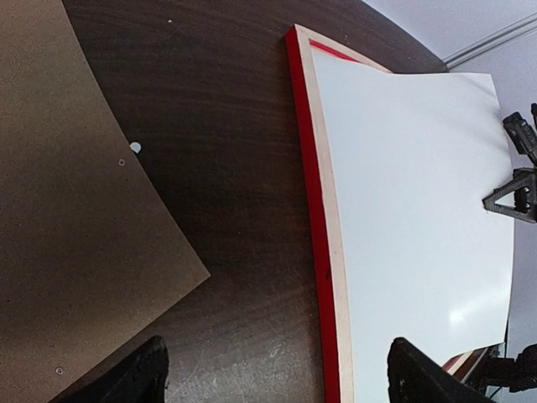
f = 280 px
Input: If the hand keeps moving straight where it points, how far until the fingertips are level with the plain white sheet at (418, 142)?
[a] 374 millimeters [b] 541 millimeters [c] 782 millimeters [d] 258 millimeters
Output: d
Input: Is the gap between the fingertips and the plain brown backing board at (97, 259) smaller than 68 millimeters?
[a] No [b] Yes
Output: a
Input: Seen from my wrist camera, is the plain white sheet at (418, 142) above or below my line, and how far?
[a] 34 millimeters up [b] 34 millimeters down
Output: a
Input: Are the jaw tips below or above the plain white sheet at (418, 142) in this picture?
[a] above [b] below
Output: b
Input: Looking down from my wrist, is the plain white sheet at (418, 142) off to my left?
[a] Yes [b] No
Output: b
